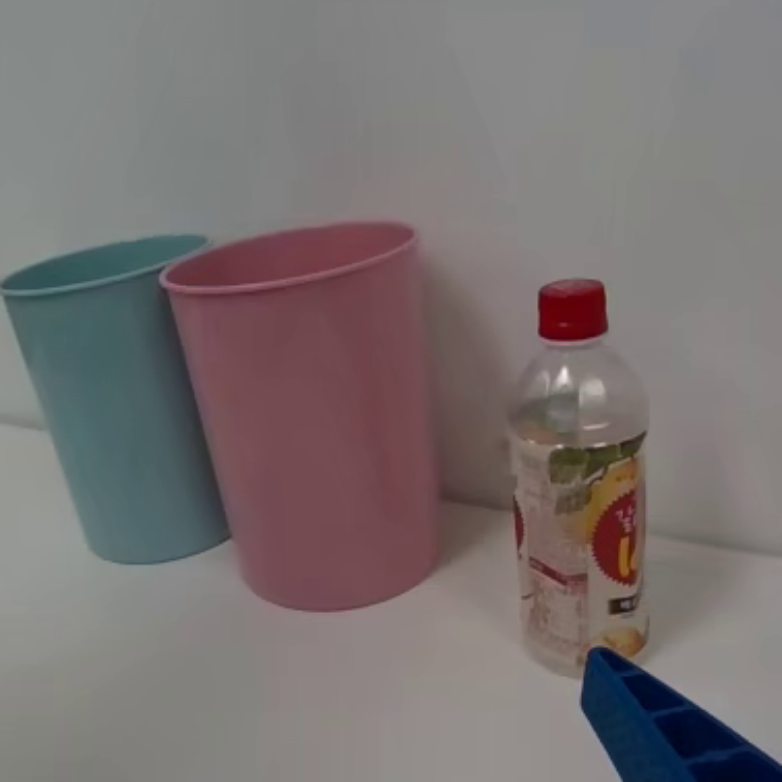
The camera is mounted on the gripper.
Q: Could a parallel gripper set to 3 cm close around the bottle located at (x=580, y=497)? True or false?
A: false
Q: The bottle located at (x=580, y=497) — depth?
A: 39.3 cm
